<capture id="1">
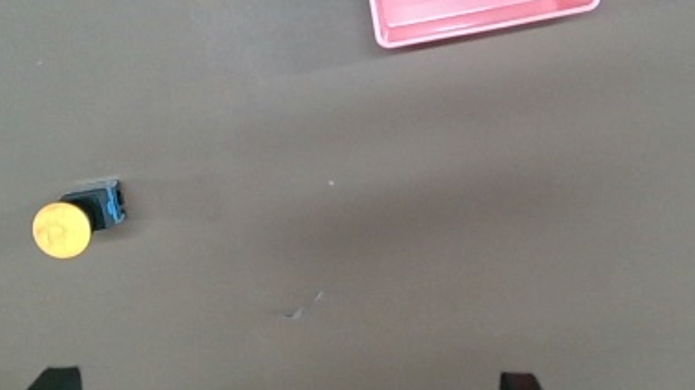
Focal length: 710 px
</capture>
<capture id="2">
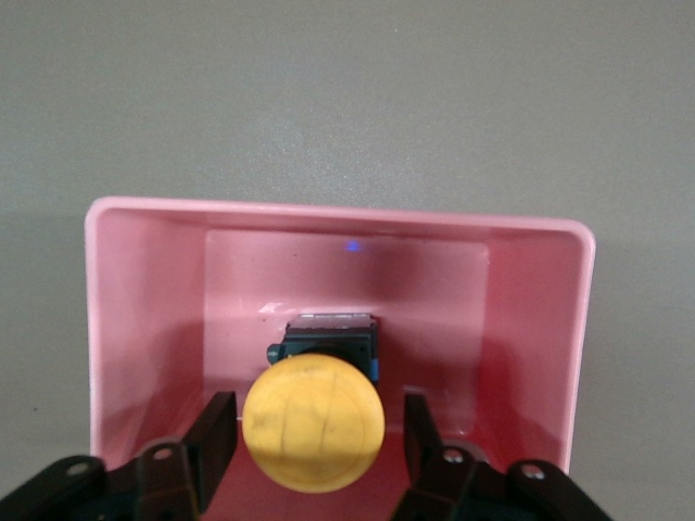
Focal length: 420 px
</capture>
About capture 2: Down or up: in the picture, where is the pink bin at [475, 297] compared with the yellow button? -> up
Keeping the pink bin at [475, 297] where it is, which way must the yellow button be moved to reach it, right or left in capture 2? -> right
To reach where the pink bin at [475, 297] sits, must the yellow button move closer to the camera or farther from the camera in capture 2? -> farther
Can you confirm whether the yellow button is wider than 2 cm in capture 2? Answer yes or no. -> Yes.
